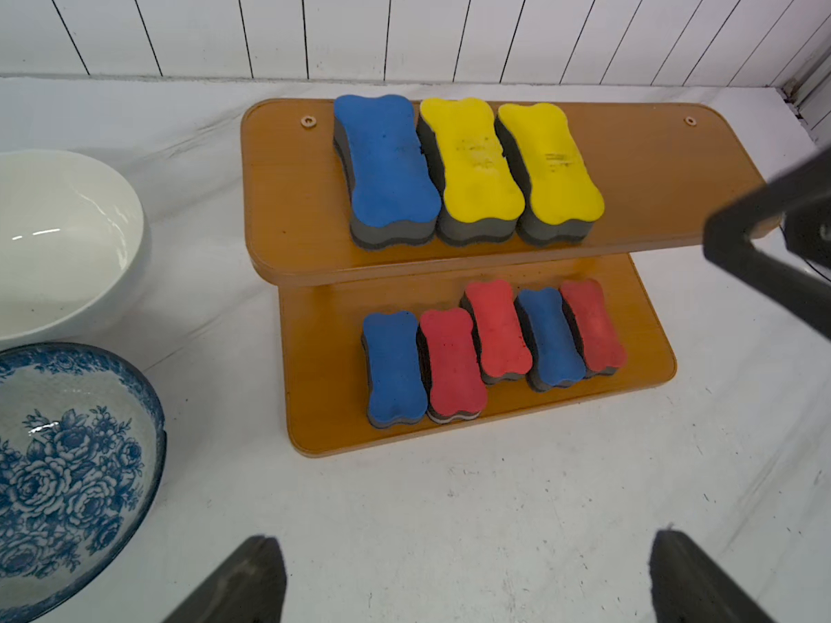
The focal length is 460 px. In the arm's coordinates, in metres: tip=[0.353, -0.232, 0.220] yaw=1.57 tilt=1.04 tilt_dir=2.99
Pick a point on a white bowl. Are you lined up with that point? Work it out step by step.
White bowl: at (10, 254)
Spot straight below the gripper: (366, 578)
Gap right in the image ≈ -0.235 m
Gap up in the image ≈ 0.161 m
Image right, in the arm's axes = (cos(yaw), sin(yaw)) = (cos(1.57), sin(1.57)) = (0.001, 1.000)
Image up, in the arm's axes = (-sin(yaw), cos(yaw)) = (-1.000, 0.001)
Move = gap right × image right + gap up × image up = -0.235 × (0.001, 1.000) + 0.161 × (-1.000, 0.001) = (-0.161, -0.235) m
New position = tip + move = (0.353, -0.232) + (-0.161, -0.235) = (0.192, -0.467) m
Length of the move = √((-0.161)² + (-0.235)²) = 0.285 m
Lined up (within 0.02 m)? 0.285 ≥ 0.02, so no
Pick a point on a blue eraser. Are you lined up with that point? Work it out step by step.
Blue eraser: at (400, 400)
Spot straight below the gripper: (366, 578)
Gap right in the image ≈ 0.010 m
Gap up in the image ≈ 0.088 m
Image right, in the arm's axes = (cos(yaw), sin(yaw)) = (cos(1.57), sin(1.57)) = (0.001, 1.000)
Image up, in the arm's axes = (-sin(yaw), cos(yaw)) = (-1.000, 0.001)
Move = gap right × image right + gap up × image up = 0.010 × (0.001, 1.000) + 0.088 × (-1.000, 0.001) = (-0.088, 0.010) m
New position = tip + move = (0.353, -0.232) + (-0.088, 0.010) = (0.265, -0.222) m
Length of the move = √((-0.088)² + 0.010²) = 0.089 m
Lined up (within 0.02 m)? 0.089 ≥ 0.02, so no
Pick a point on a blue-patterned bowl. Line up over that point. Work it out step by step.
Blue-patterned bowl: at (1, 486)
Spot straight below the gripper: (366, 578)
Gap right in the image ≈ -0.190 m
Gap up in the image ≈ 0.037 m
Image right, in the arm's axes = (cos(yaw), sin(yaw)) = (cos(1.57), sin(1.57)) = (0.001, 1.000)
Image up, in the arm's axes = (-sin(yaw), cos(yaw)) = (-1.000, 0.001)
Move = gap right × image right + gap up × image up = -0.190 × (0.001, 1.000) + 0.037 × (-1.000, 0.001) = (-0.037, -0.190) m
New position = tip + move = (0.353, -0.232) + (-0.037, -0.190) = (0.316, -0.422) m
Length of the move = √((-0.037)² + (-0.190)²) = 0.194 m
Already lined up (within 0.02 m)? 0.194 ≥ 0.02, so no
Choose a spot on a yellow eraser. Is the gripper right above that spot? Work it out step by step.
Yellow eraser: at (565, 197)
Spot straight below the gripper: (366, 578)
Gap right in the image ≈ 0.064 m
Gap up in the image ≈ 0.139 m
Image right, in the arm's axes = (cos(yaw), sin(yaw)) = (cos(1.57), sin(1.57)) = (0.001, 1.000)
Image up, in the arm's axes = (-sin(yaw), cos(yaw)) = (-1.000, 0.001)
Move = gap right × image right + gap up × image up = 0.064 × (0.001, 1.000) + 0.139 × (-1.000, 0.001) = (-0.139, 0.064) m
New position = tip + move = (0.353, -0.232) + (-0.139, 0.064) = (0.214, -0.168) m
Length of the move = √((-0.139)² + 0.064²) = 0.153 m
Lined up (within 0.02 m)? 0.153 ≥ 0.02, so no
